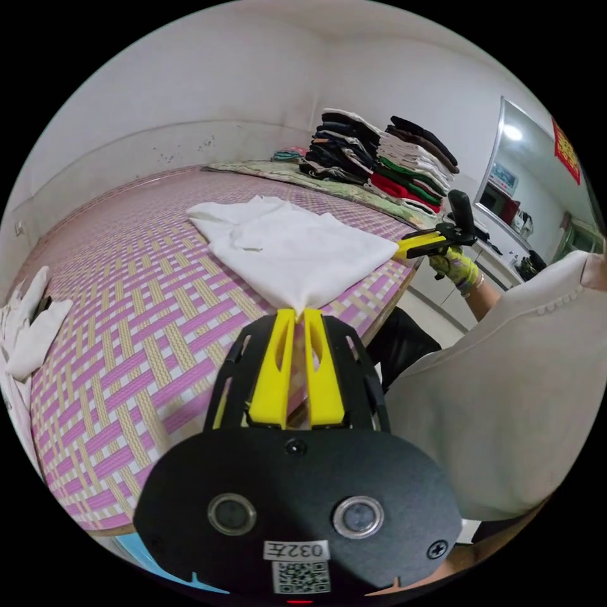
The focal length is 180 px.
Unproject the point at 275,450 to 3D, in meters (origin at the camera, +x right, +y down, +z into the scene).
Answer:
(-0.010, 0.044, 0.045)

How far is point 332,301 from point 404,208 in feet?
2.353

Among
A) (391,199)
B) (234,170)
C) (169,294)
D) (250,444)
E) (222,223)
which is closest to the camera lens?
(250,444)

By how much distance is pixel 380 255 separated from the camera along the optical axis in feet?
0.919

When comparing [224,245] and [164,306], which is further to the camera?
[224,245]

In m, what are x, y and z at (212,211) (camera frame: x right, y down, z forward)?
(-0.219, -0.228, 0.338)

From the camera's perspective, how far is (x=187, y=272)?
0.726ft

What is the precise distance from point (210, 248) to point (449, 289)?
6.497 ft

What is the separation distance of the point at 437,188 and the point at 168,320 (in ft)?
3.634

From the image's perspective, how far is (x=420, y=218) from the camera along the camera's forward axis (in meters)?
0.625

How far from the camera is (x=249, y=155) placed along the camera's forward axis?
5.069 feet

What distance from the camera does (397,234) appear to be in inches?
18.95

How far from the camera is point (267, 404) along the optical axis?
6.5 centimetres

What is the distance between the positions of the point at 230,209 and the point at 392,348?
580 millimetres

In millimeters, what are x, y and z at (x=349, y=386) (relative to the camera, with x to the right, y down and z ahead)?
(19, 34, 72)

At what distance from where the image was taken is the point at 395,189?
2.079 ft

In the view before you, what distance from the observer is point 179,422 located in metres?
0.105

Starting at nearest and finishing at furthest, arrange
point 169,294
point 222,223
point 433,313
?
point 169,294, point 222,223, point 433,313

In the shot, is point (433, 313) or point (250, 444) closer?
point (250, 444)

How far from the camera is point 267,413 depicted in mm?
62

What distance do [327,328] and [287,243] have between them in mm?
218

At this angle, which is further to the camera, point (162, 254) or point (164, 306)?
point (162, 254)

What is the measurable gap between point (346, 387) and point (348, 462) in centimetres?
3.4
